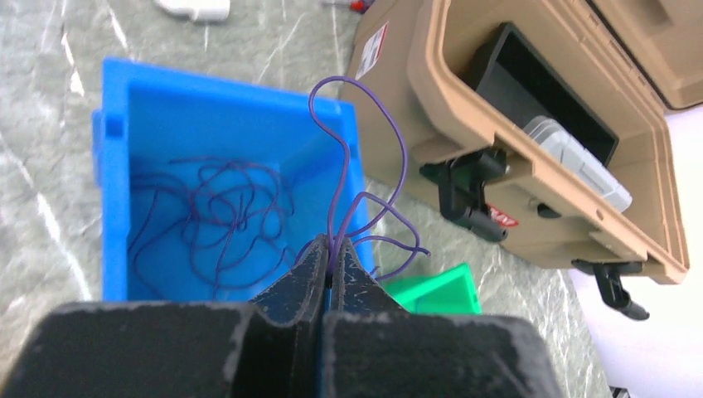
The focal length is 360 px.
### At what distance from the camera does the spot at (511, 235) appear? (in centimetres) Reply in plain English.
Approximately 45.0 cm.

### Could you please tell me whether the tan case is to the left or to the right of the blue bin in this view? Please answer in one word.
Right

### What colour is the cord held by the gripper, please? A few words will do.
Purple

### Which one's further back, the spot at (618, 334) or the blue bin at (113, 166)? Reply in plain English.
The spot at (618, 334), it's more distant.

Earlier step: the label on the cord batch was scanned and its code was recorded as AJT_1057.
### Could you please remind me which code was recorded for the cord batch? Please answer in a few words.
AJT_1057

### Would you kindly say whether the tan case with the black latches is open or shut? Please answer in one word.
Open

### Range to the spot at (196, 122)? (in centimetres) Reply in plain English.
Estimated at 23.3 cm.

